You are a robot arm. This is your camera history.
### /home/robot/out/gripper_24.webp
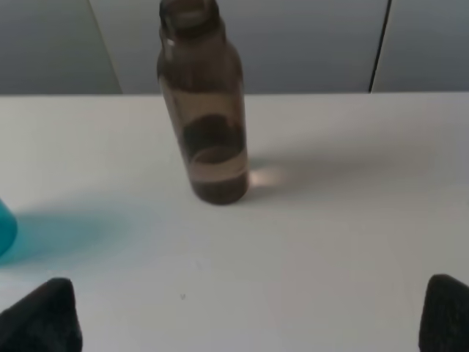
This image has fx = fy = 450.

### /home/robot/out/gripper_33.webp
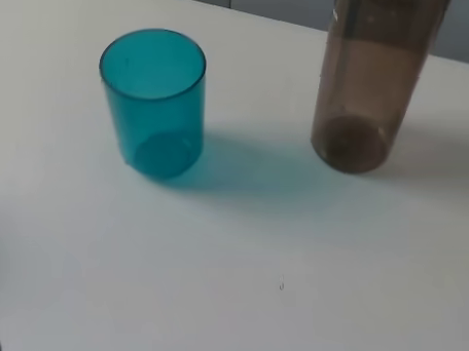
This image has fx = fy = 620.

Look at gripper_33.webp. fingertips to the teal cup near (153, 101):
27.9 centimetres
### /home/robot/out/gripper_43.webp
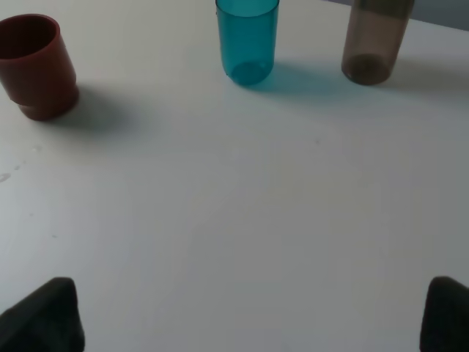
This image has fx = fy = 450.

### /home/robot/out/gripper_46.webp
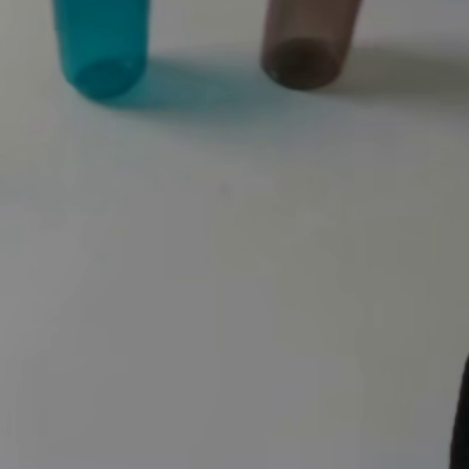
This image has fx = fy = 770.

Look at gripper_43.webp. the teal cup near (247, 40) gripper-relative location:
right: 1.8 centimetres, then up: 3.2 centimetres, then forward: 31.6 centimetres
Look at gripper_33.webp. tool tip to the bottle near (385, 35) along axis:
24.7 centimetres
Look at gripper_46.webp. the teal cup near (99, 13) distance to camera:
40.7 centimetres
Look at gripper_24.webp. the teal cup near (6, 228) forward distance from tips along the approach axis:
28.5 centimetres
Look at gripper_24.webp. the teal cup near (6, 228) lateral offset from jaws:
left: 21.3 centimetres
